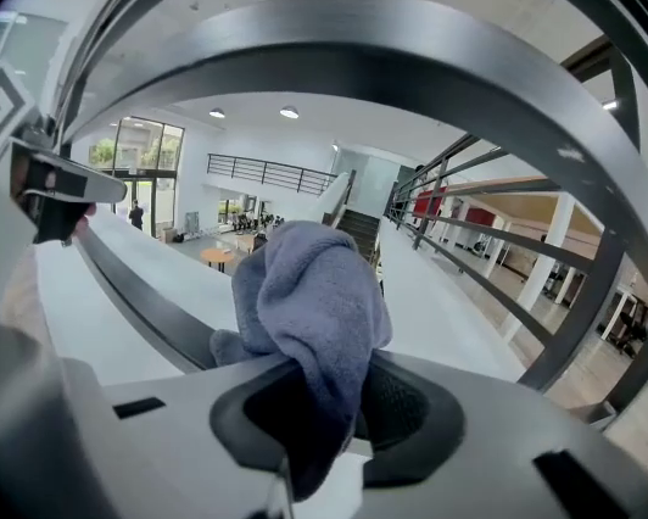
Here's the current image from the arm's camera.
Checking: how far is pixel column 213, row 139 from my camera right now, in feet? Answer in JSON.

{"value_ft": 21.9}

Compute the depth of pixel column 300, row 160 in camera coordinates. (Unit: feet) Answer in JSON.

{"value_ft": 20.7}

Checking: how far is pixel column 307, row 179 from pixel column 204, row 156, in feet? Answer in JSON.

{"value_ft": 16.2}

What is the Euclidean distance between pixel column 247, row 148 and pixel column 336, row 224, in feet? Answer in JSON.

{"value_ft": 16.5}

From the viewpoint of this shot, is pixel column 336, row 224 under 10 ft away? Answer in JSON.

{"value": false}

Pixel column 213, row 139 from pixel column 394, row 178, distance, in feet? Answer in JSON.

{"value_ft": 26.5}

